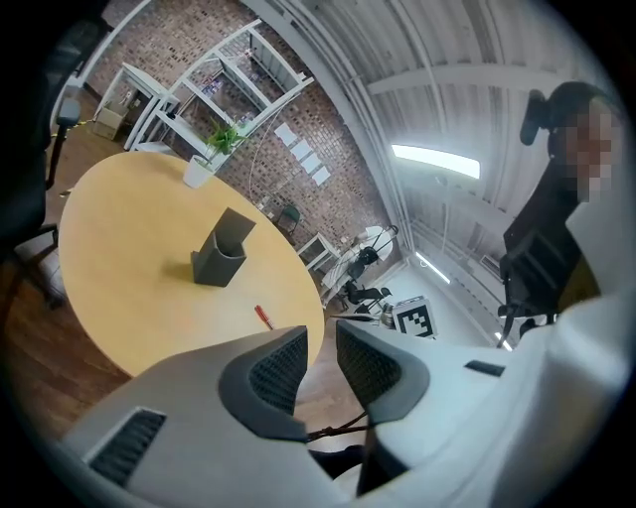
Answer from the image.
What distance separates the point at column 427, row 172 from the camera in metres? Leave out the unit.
1.76
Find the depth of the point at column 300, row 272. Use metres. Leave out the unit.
0.76
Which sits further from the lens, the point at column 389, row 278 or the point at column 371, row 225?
point at column 389, row 278
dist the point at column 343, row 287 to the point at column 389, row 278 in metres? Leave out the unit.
2.16
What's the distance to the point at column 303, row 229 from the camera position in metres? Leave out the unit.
2.57
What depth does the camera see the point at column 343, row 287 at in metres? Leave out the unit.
2.98
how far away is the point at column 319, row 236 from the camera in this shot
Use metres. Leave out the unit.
2.60
